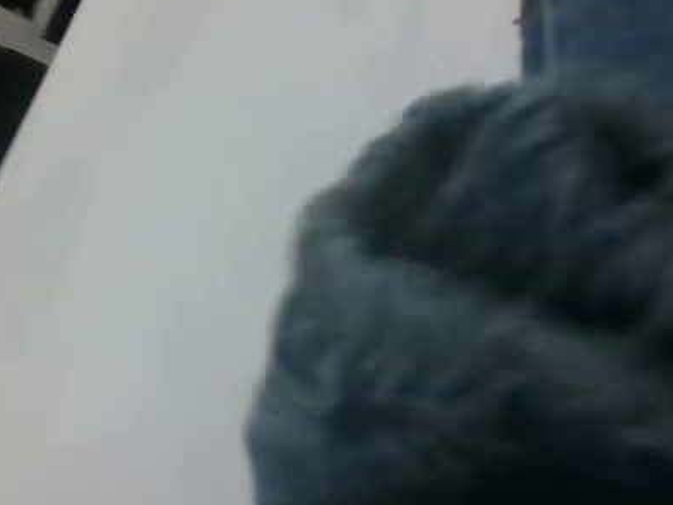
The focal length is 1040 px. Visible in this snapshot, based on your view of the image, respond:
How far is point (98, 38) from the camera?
563 millimetres

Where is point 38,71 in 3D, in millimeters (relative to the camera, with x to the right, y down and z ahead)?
(-486, -297, 1690)

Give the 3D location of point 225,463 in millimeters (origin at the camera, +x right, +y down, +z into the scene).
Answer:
(-42, 79, 386)

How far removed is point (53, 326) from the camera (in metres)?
0.51

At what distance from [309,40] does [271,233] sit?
81mm

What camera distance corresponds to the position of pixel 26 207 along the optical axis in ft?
1.88

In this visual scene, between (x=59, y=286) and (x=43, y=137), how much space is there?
0.10m

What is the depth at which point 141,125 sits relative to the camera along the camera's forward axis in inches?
19.85

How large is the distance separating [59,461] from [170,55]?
7.86 inches

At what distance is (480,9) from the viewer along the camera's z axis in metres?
0.36

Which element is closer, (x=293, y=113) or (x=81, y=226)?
(x=293, y=113)

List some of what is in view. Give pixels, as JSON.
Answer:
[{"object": "gathered band", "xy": [523, 322]}]

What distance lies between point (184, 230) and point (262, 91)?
6.9cm

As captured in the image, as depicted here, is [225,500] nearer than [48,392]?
Yes

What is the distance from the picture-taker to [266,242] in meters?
0.41

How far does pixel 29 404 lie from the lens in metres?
0.51

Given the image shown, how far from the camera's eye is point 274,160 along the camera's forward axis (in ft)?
1.37
